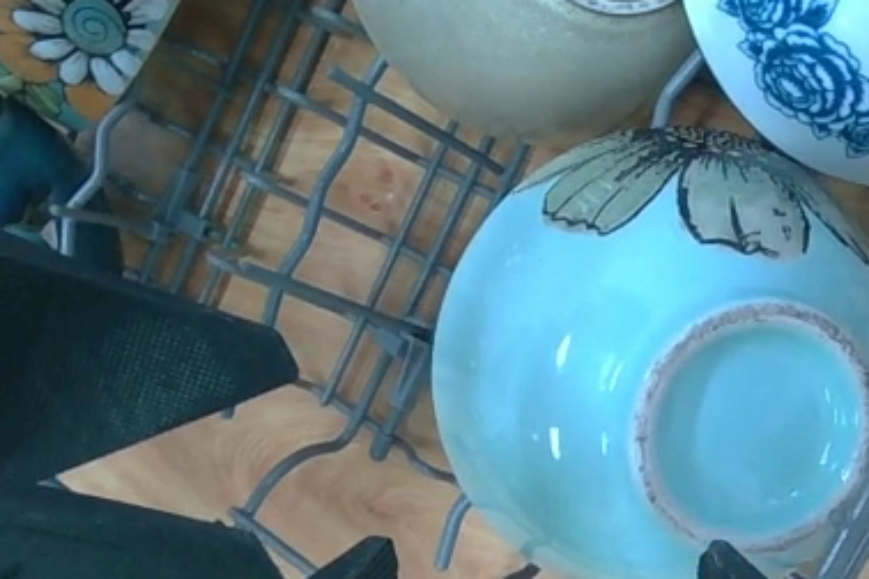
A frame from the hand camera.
What's the camera depth reading for the floral bowl at pixel (670, 350)? -> 0.187 metres.
How wide does the floral bowl at pixel (670, 350) measure? -> 0.100 metres.
Tell me how far it is between the rack at pixel (189, 217) and the floral bowl at pixel (670, 350). -> 0.255 metres.
